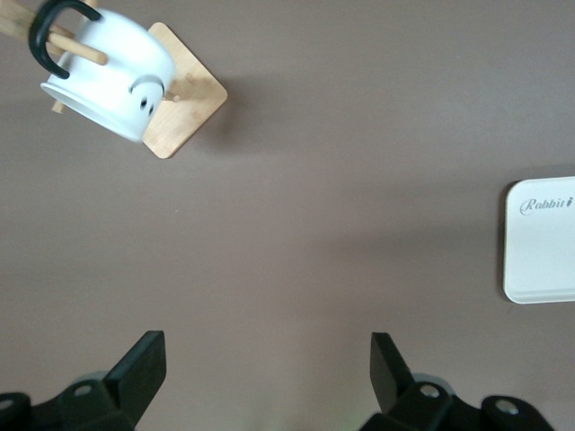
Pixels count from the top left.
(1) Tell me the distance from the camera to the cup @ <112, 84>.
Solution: Approximately 0.297 m.
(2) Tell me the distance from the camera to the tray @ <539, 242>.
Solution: Approximately 0.601 m.
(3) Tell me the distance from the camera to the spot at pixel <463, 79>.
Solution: Approximately 0.564 m.
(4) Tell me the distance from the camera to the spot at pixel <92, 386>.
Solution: Approximately 0.107 m.
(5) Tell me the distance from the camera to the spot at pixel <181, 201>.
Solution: Approximately 0.611 m.
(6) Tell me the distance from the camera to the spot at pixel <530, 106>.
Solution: Approximately 0.568 m.
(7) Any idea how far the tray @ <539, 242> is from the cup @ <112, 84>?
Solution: My estimate is 0.679 m.
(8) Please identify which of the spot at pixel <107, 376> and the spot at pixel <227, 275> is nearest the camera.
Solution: Should be the spot at pixel <107, 376>.
